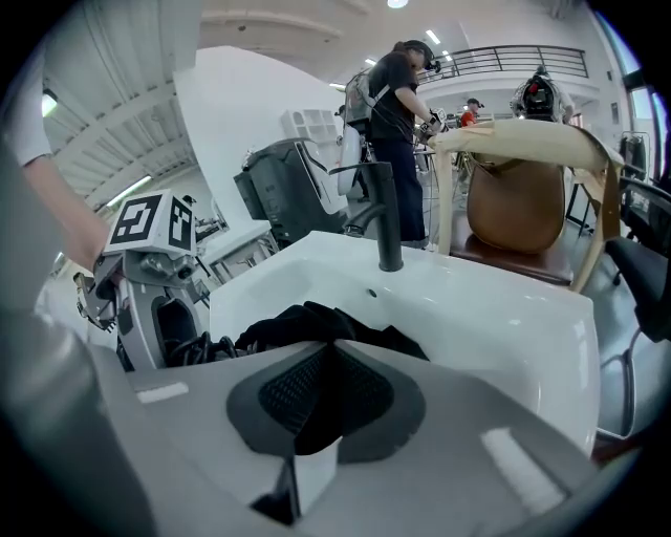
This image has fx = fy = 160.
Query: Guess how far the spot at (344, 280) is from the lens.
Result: around 34.6 cm
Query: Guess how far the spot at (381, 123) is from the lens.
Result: around 73.1 cm
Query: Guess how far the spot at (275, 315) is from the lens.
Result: around 43.8 cm
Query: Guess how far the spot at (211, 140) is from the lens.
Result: around 114.2 cm
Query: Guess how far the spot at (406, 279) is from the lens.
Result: around 25.6 cm
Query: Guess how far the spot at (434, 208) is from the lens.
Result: around 178.8 cm
